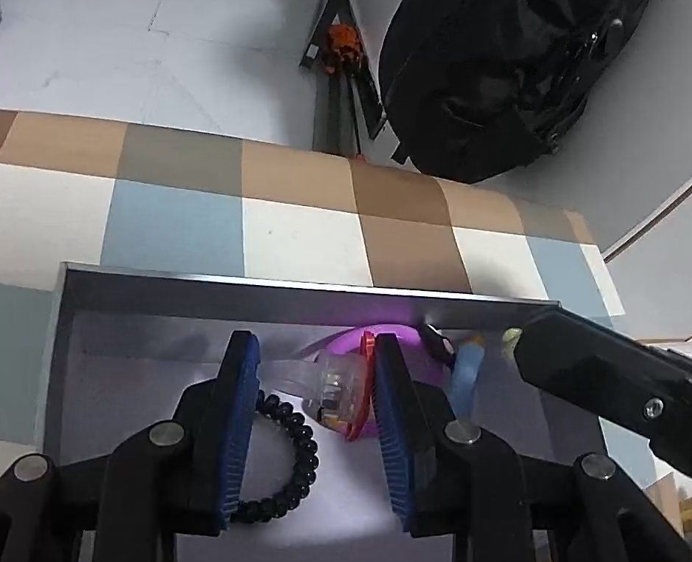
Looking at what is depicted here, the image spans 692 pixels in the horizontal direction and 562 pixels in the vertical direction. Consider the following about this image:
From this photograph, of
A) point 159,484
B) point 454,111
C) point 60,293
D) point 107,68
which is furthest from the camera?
point 107,68

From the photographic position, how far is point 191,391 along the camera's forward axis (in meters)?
0.10

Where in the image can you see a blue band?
(466, 371)

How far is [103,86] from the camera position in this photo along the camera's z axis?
0.75 meters

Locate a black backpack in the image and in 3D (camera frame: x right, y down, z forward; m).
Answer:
(527, 7), at (0.173, -0.244, 0.339)

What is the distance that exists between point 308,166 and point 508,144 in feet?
0.93

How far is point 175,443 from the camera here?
0.07 m

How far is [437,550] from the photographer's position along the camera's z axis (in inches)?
6.42

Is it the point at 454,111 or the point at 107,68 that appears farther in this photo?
the point at 107,68

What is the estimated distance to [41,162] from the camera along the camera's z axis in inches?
6.90

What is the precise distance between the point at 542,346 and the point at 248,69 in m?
1.02

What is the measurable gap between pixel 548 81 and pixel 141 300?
42.1 cm

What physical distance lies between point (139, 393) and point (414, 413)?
107 mm

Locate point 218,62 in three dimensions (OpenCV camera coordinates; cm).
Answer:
(-28.6, -49.5, 92.2)

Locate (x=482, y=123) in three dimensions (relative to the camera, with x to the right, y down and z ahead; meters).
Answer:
(0.146, -0.162, 0.444)

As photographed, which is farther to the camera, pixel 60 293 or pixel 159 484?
pixel 60 293

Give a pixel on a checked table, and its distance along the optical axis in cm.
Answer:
[180, 207], 20.0 cm

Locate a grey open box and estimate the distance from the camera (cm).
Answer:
(298, 289), 13.0 cm

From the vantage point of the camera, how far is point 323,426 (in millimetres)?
173

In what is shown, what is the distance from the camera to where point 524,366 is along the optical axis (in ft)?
0.34

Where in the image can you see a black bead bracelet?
[291, 465]

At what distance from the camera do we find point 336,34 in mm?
1007
